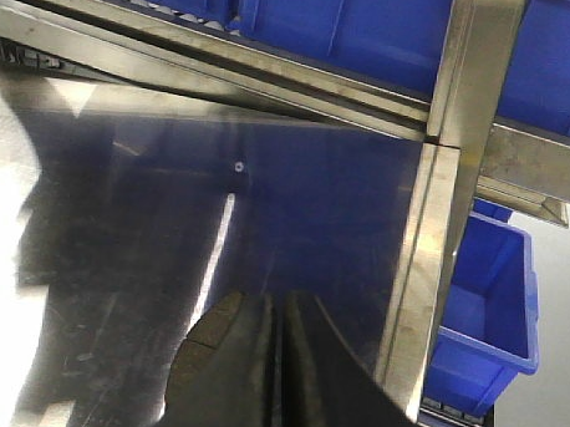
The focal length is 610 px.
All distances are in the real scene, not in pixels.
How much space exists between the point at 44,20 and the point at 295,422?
756 millimetres

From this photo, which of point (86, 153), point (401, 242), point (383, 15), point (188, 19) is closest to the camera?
point (401, 242)

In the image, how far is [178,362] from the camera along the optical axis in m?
0.396

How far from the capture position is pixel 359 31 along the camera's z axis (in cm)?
71.8

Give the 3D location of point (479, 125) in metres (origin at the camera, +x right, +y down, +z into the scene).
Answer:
(0.201, -0.092, 0.638)

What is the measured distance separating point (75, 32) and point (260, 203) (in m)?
0.353

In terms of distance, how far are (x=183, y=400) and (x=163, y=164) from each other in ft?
1.764

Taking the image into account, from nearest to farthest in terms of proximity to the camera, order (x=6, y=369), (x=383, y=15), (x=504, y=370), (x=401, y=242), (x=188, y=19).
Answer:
1. (x=6, y=369)
2. (x=401, y=242)
3. (x=383, y=15)
4. (x=188, y=19)
5. (x=504, y=370)

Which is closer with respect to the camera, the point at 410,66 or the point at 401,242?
the point at 401,242

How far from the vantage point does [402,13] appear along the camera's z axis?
27.10 inches

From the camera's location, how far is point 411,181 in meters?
0.607

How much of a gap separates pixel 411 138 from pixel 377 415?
2.065ft

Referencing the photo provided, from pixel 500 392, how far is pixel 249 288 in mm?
794

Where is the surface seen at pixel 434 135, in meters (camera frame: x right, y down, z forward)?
(0.162, -0.085, 0.663)

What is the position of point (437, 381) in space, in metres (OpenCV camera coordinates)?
(0.280, 0.308, 1.156)

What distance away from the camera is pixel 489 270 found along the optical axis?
4.597 ft

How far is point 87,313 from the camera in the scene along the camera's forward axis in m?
0.442

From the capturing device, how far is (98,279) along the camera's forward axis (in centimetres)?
47.0

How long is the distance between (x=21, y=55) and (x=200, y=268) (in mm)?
488

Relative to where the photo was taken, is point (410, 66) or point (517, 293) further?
point (517, 293)

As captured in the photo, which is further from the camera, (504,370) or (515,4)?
(504,370)

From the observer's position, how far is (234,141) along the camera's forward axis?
650mm

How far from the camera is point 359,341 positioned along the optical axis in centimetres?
44.0
